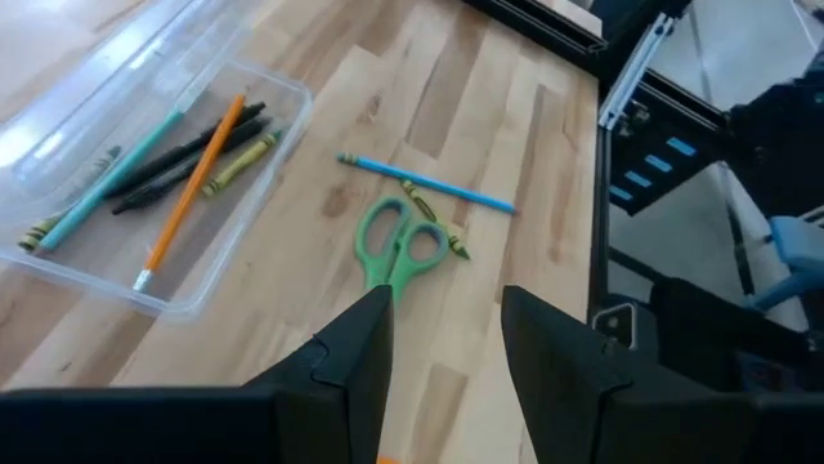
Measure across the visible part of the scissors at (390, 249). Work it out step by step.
Actual size ≈ 6.4 cm
Edges: (358, 226), (422, 271)
Apparent size = sqrt((422 - 358)^2 + (271 - 226)^2) = 78 px
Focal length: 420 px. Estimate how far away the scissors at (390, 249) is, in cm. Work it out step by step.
Distance from the camera = focal length * actual size / apparent size = 420 * 6.4 / 78 = 34.5 cm
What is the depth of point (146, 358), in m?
0.249
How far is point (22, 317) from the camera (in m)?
0.237
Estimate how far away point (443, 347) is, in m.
0.322
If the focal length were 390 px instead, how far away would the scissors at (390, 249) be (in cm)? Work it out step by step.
Distance from the camera = focal length * actual size / apparent size = 390 * 6.4 / 78 = 32.0 cm
